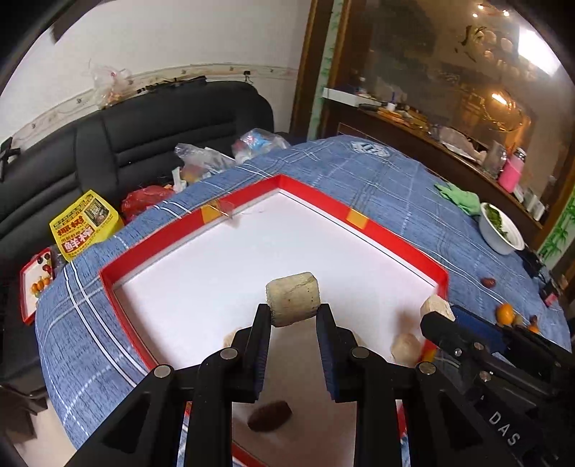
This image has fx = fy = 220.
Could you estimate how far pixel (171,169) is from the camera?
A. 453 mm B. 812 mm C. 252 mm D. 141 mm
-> B
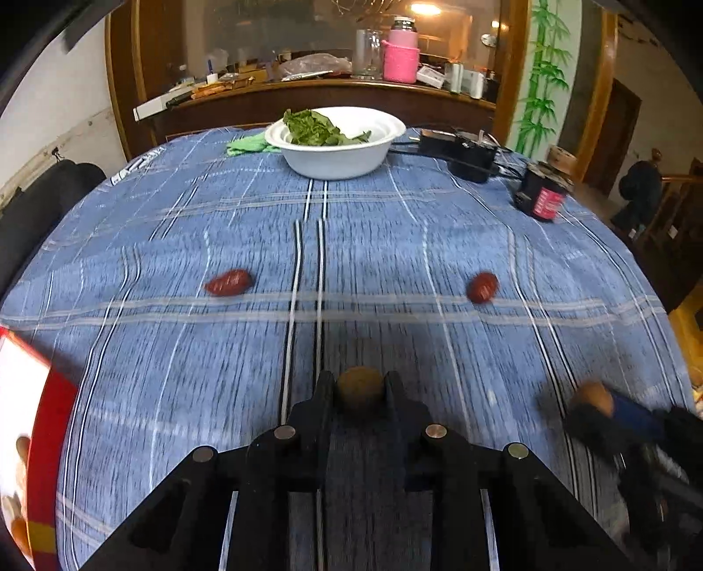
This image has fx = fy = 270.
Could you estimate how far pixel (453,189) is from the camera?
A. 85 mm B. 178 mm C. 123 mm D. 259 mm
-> D
